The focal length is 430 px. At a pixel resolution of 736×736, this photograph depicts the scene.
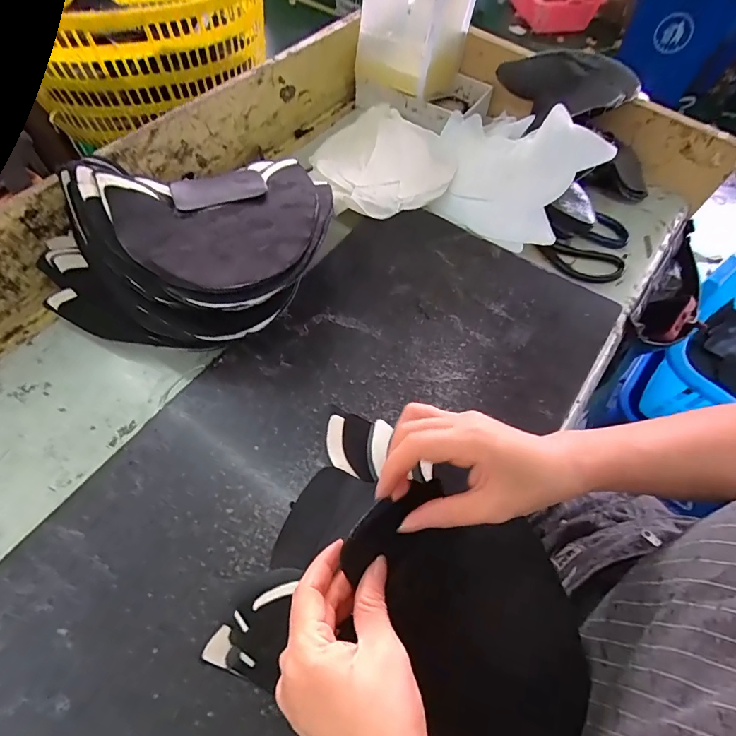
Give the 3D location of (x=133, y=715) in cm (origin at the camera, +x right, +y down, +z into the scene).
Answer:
(-15.1, 22.3, 27.5)

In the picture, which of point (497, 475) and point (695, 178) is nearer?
point (497, 475)

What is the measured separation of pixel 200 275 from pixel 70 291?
0.191 m

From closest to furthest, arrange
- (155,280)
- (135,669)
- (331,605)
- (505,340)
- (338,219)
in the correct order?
(331,605), (135,669), (155,280), (505,340), (338,219)

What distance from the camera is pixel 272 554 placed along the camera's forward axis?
1.065 ft

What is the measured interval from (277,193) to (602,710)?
1.554 ft

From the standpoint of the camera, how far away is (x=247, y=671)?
28.3 cm

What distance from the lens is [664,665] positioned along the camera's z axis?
21.5 cm

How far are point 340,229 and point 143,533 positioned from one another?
1.276 feet

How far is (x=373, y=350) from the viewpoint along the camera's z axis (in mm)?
419

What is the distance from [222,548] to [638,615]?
0.283 m

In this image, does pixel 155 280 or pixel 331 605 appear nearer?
pixel 331 605

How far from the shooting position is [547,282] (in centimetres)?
47.3

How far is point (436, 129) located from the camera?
617mm

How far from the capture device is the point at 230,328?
35.9cm

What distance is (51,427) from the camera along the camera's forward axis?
40.6 centimetres

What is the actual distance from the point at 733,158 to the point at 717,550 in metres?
0.553

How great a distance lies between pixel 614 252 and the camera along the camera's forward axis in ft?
1.761

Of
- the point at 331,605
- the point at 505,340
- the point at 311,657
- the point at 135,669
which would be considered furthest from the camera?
the point at 505,340

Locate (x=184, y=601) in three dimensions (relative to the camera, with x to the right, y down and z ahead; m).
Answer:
(-0.132, 0.169, 0.310)

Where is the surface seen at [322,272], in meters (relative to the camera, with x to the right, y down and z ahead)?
(-0.049, -0.102, 0.462)

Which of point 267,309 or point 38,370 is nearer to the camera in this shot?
point 267,309

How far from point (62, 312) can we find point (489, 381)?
438 millimetres
